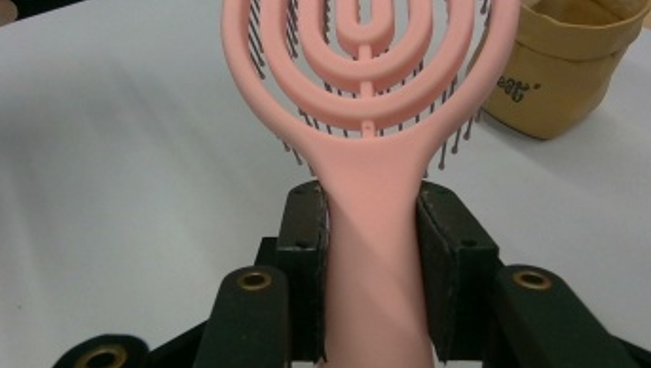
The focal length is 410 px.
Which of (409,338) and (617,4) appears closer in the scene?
(409,338)

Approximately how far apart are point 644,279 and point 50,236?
0.317 m

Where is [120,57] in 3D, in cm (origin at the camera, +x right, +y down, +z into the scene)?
(-18.2, -11.2, 36.8)

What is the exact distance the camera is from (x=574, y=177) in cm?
23.7

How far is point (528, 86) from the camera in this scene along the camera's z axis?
0.235m

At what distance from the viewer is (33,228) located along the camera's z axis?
246 millimetres

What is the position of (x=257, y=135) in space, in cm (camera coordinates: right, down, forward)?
(-4.7, -3.3, 28.6)

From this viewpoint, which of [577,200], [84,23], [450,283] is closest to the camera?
[450,283]

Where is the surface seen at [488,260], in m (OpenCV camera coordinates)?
(0.027, 0.013, 0.069)

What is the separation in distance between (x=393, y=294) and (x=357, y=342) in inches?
0.45

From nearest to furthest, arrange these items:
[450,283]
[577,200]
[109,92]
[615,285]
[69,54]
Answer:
[450,283] → [615,285] → [577,200] → [109,92] → [69,54]

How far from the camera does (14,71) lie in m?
0.367

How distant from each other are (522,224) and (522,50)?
3.80 inches

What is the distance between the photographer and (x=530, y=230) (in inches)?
8.52

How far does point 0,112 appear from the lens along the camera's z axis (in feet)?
1.073

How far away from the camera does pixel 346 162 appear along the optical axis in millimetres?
80

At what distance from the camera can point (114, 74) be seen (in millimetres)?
350

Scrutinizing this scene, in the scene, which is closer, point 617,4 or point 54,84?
point 617,4

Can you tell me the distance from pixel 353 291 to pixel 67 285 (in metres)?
0.202

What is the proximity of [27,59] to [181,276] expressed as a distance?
0.301 metres

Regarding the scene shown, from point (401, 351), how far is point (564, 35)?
7.85 inches

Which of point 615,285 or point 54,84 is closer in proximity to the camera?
point 615,285

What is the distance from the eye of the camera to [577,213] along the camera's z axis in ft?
0.724
